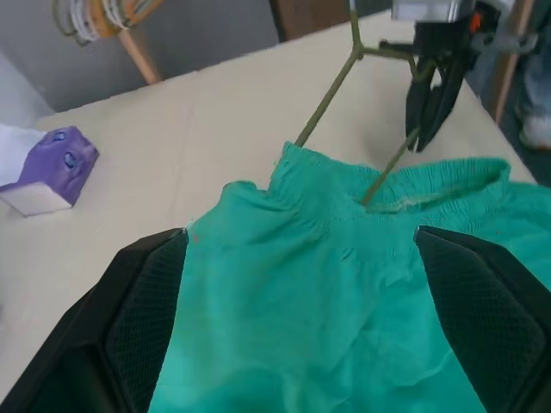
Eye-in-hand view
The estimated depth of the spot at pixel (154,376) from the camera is 7.5 cm.
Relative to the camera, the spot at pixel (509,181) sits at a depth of 27.1 cm.
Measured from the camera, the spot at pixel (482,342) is 7.3 cm away.
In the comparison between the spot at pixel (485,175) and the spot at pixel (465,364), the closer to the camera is the spot at pixel (465,364).
